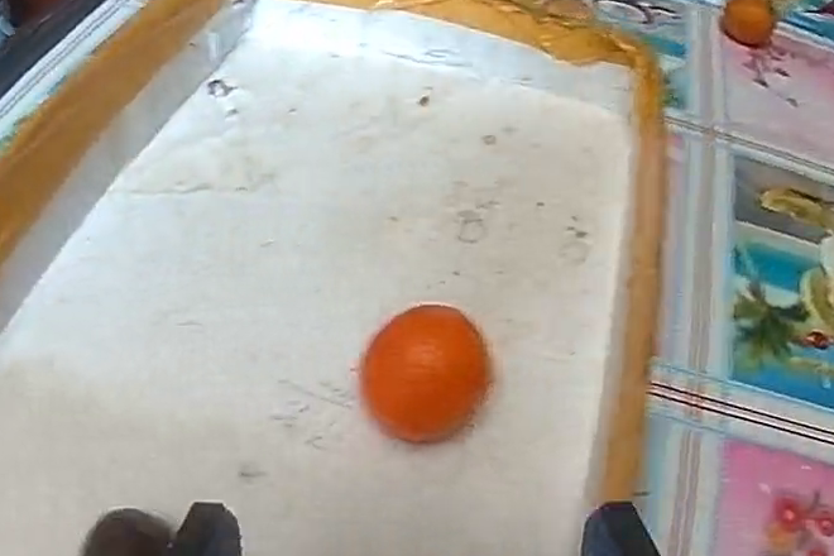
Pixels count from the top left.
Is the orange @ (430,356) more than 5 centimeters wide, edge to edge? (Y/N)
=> N
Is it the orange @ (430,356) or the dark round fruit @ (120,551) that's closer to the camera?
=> The dark round fruit
